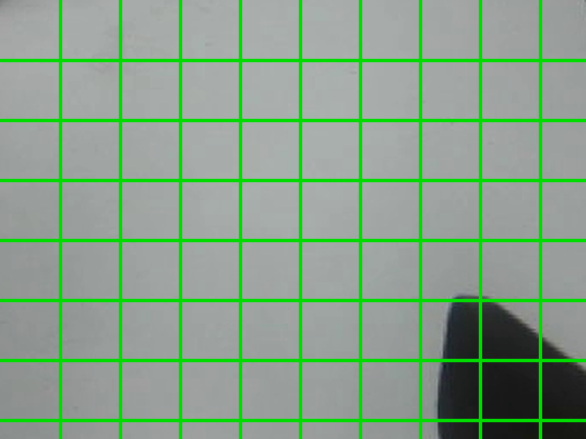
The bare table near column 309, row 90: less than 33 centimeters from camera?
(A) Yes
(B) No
(B) No

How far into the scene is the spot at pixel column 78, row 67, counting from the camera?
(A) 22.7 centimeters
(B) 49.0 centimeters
(B) 49.0 centimeters

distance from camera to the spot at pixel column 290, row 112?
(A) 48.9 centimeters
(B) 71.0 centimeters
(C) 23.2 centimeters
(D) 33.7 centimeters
(A) 48.9 centimeters

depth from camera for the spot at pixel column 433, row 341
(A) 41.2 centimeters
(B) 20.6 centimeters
(A) 41.2 centimeters

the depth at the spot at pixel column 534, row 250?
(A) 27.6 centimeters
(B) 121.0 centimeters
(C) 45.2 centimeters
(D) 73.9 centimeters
(C) 45.2 centimeters

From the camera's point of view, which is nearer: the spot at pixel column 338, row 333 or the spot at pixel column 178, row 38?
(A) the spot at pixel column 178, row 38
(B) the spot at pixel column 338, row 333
(B) the spot at pixel column 338, row 333

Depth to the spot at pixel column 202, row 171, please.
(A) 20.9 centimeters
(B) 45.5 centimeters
(B) 45.5 centimeters

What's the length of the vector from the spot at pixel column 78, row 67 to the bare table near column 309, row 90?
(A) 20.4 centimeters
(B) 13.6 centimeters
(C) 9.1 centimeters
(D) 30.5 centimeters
(B) 13.6 centimeters

